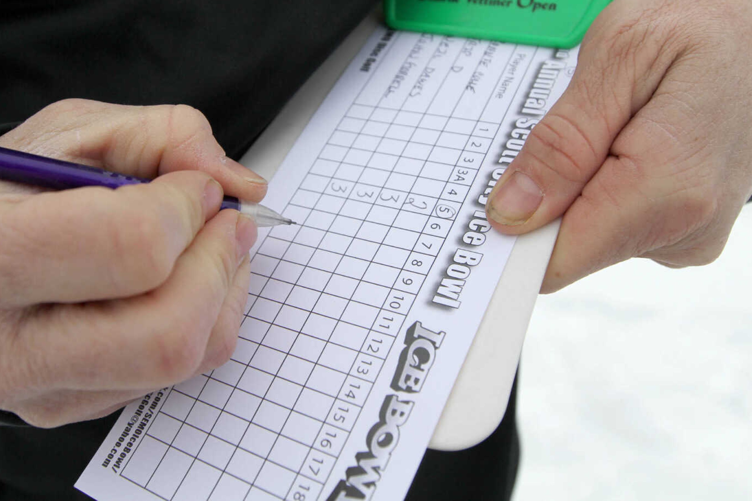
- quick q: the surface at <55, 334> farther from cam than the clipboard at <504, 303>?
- Nope
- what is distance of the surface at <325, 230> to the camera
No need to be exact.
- Approximately 23cm
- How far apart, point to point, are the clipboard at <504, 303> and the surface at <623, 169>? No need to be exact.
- Approximately 5cm
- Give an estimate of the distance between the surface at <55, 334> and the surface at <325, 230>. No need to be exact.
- Approximately 9cm
